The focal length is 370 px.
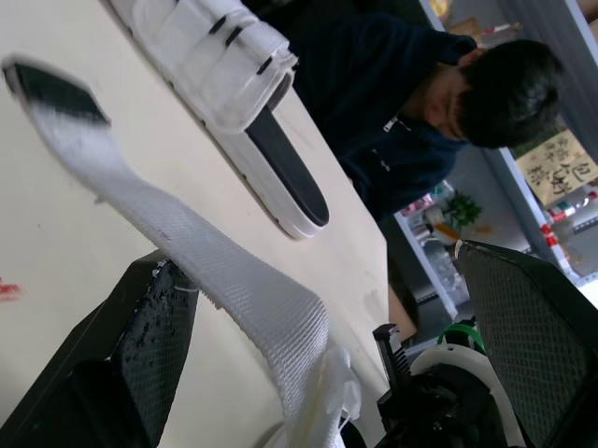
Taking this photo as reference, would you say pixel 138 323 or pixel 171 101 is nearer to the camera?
pixel 138 323

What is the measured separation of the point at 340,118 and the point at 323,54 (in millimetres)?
148

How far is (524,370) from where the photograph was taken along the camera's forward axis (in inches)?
2.86

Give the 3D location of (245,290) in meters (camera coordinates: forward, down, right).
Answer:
(0.074, 0.014, -0.011)

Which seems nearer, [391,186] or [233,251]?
[233,251]

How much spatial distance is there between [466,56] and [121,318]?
925mm

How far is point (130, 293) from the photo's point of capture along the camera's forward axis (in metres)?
0.066

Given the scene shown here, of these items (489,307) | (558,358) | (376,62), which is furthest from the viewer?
(376,62)

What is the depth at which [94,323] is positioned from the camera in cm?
6.2

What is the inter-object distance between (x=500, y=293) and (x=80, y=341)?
0.274 ft

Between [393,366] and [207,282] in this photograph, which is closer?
[207,282]

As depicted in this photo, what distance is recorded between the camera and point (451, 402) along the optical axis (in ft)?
0.621

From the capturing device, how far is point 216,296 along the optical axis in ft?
0.231

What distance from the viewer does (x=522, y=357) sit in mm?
73

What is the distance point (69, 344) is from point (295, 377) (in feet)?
0.127

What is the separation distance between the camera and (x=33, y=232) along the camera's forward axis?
13.4 cm

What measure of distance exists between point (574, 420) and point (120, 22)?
309 millimetres

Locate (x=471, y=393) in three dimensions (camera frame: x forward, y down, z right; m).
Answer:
(0.191, 0.090, 0.090)

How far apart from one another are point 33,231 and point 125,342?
104 millimetres

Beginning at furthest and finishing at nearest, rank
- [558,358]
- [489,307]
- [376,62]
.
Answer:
[376,62] → [489,307] → [558,358]

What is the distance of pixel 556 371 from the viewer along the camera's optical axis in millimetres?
64

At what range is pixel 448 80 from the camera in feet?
2.638

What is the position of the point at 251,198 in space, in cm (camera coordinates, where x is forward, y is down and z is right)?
(30.1, -2.0, -4.0)
